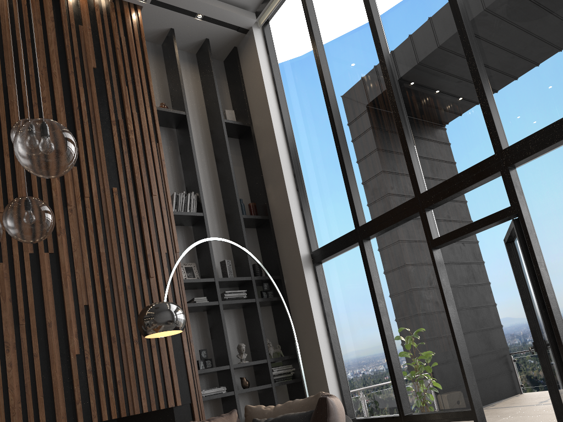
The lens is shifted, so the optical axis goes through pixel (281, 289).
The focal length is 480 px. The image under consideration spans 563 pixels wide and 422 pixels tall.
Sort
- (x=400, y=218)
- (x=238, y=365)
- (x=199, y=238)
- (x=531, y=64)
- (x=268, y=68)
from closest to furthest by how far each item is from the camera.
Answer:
(x=531, y=64), (x=400, y=218), (x=238, y=365), (x=199, y=238), (x=268, y=68)

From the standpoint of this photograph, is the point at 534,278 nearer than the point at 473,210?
Yes

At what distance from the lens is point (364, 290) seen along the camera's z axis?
5.41 m

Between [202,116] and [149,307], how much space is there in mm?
4240

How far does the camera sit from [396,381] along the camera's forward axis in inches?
196

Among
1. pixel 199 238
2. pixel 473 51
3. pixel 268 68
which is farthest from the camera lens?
pixel 268 68

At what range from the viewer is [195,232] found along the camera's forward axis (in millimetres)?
5951

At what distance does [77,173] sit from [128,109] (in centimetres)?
103

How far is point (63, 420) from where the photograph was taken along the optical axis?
4.18 metres

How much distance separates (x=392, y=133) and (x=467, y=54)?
3.41ft

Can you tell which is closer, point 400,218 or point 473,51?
point 473,51

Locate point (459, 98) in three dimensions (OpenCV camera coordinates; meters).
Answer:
(1.61, -1.73, 4.35)

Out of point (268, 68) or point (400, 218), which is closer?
point (400, 218)

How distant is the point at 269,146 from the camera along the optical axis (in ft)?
20.7

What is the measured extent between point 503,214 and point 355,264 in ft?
6.10

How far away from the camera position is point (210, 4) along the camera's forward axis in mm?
6003

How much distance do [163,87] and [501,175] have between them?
4.44 metres

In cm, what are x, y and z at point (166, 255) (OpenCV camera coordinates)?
(-123, -37, 518)

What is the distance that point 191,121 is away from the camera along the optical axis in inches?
254

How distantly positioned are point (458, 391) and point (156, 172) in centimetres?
389

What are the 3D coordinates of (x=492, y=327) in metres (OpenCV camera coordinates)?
(3.86, 0.70, 8.81)

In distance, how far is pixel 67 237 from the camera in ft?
15.2

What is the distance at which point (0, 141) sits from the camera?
453 cm
